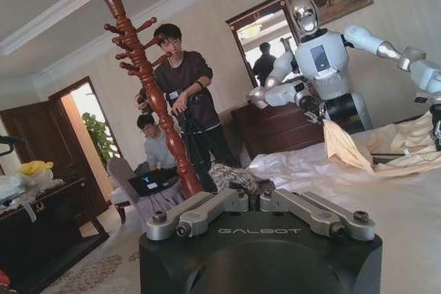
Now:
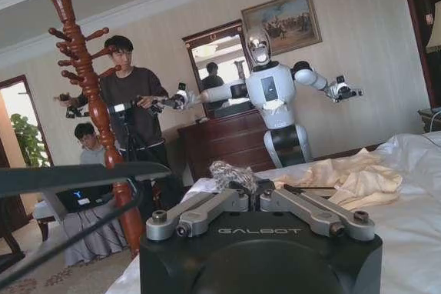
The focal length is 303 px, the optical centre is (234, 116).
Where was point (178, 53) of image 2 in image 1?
[223, 36]
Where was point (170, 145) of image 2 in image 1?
[225, 127]
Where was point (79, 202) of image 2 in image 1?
[148, 186]
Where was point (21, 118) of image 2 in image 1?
[91, 116]
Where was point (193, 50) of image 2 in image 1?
[238, 32]
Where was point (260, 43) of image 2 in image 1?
[306, 11]
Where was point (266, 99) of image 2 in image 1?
[318, 69]
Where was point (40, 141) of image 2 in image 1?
[108, 135]
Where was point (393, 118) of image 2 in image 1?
out of view
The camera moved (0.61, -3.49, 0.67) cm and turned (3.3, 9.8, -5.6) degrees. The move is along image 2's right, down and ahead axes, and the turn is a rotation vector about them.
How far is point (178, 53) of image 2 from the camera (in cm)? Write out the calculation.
In image 1: (223, 36)
Lens distortion: small
Without the rotation = (223, 36) rotated by (-3.3, -9.8, 5.6) degrees = (178, 50)
Parallax in y = 50 − 53 = -3 px, too small to triangulate
Estimated depth ≈ 372.1 cm
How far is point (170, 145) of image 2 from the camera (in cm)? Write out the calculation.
In image 1: (225, 127)
Lens distortion: small
Without the rotation = (225, 127) rotated by (-3.3, -9.8, 5.6) degrees = (170, 141)
Parallax in y = 141 − 145 = -4 px, too small to triangulate
Estimated depth ≈ 372.7 cm
